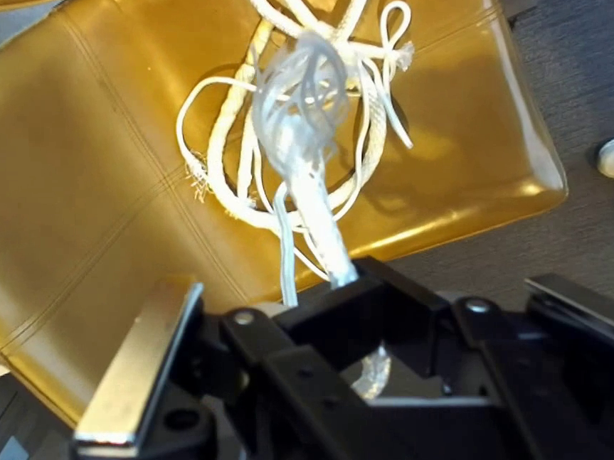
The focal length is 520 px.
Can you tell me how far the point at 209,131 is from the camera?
0.584 meters

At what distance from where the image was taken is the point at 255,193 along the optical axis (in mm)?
617

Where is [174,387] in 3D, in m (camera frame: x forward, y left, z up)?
(0.101, 0.026, -0.031)

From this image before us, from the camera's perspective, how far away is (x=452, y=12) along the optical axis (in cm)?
53.3

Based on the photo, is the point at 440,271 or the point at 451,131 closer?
the point at 451,131

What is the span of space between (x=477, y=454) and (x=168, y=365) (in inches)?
2.34

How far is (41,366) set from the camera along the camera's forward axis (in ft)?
1.333

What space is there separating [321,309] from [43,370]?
35.8 cm

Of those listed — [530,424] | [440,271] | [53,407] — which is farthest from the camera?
[440,271]

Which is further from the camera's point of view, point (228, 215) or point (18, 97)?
point (228, 215)

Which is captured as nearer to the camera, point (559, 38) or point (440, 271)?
point (559, 38)

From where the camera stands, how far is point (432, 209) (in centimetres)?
62.1

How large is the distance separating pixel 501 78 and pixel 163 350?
0.543 m

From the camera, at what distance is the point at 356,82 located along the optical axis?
0.555 m

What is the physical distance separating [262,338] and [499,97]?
529mm

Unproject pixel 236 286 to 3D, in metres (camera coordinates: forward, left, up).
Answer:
(0.648, 0.088, -0.070)

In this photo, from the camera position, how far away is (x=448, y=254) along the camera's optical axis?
155.4cm

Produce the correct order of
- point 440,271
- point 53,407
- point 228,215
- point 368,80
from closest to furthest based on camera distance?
point 53,407 → point 368,80 → point 228,215 → point 440,271

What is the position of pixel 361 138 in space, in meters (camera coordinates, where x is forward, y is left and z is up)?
(0.581, -0.060, 0.102)

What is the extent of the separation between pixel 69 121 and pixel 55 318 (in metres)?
0.188

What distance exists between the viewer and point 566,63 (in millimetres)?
1283

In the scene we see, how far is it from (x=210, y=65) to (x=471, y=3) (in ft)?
0.889

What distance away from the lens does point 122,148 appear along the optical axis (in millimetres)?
546
